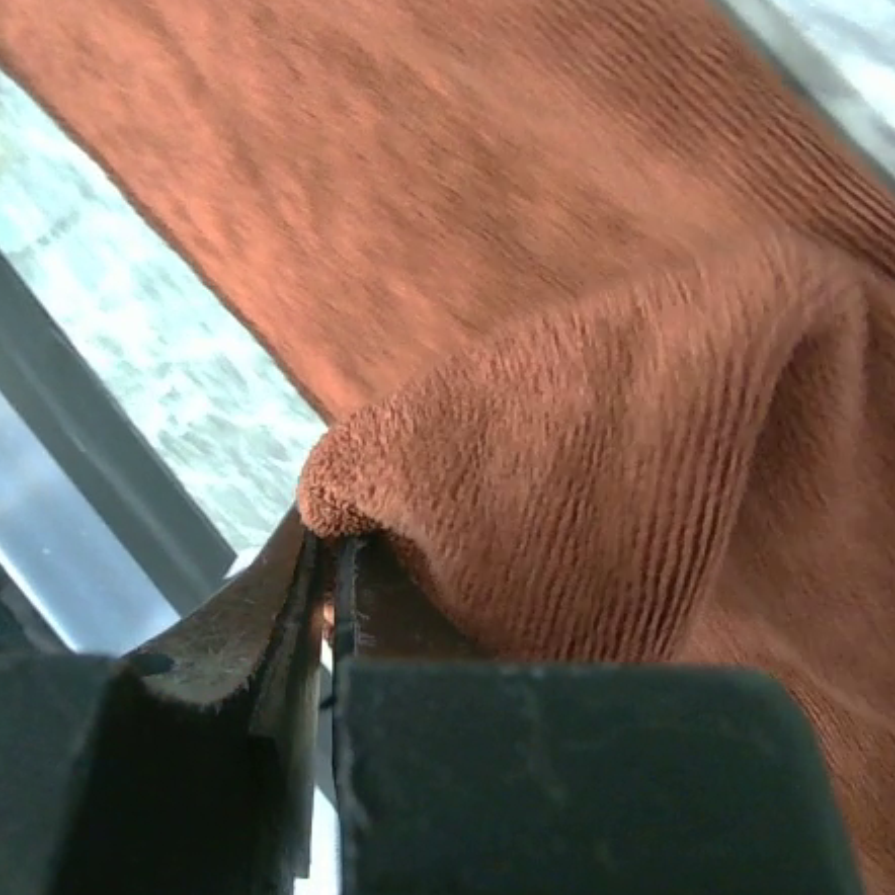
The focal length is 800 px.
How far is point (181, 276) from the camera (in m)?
0.25
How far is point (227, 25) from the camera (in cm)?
16.3
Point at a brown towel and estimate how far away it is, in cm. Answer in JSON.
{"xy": [410, 140], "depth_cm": 14.6}
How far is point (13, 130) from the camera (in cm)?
27.2
